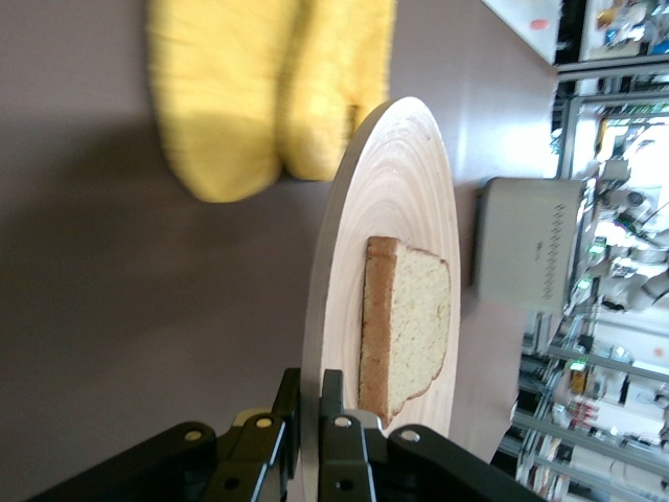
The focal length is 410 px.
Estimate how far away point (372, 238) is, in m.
0.22
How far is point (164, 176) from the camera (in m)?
0.25
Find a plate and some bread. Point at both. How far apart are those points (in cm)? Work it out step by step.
Plate: at (391, 190), depth ≈ 23.9 cm
Bread: at (408, 279), depth ≈ 23.6 cm
Difference across the image ≈ 5.3 cm
Depth difference = 23.9 − 23.6 = 0.3 cm
Total distance = √(difference across the image² + depth difference²) = √(5.3² + 0.3²) = 5.3 cm
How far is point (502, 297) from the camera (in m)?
0.78
